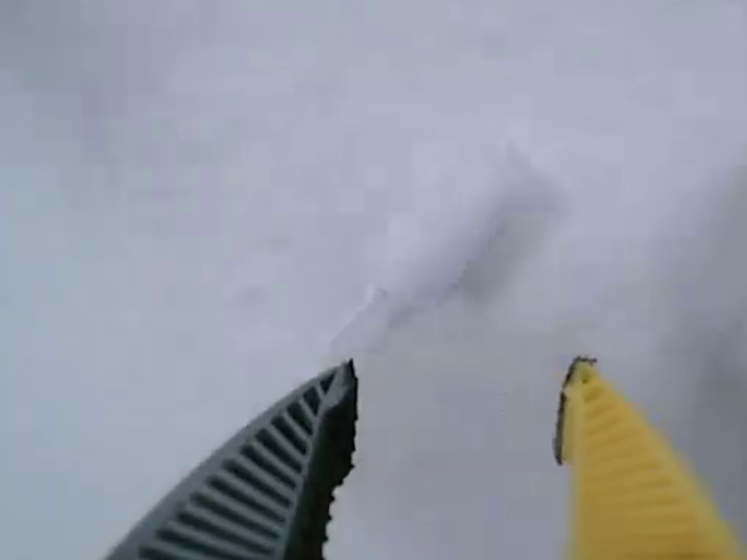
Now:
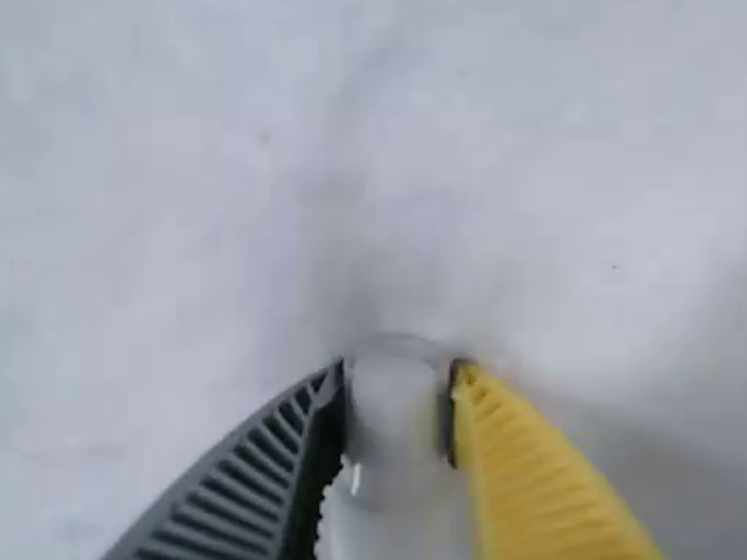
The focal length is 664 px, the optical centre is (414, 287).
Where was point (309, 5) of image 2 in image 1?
out of view
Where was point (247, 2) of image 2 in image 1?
out of view
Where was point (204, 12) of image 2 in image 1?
out of view
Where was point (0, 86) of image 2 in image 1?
out of view
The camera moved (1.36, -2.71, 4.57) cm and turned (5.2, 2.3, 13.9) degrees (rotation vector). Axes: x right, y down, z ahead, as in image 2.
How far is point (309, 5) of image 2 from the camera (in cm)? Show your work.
Same point in image 1: out of view, so can't triangulate
Depth by eye ≈ 9.8 cm
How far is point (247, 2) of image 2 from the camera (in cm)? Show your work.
Same point in image 1: out of view, so can't triangulate
Depth by eye ≈ 9.9 cm
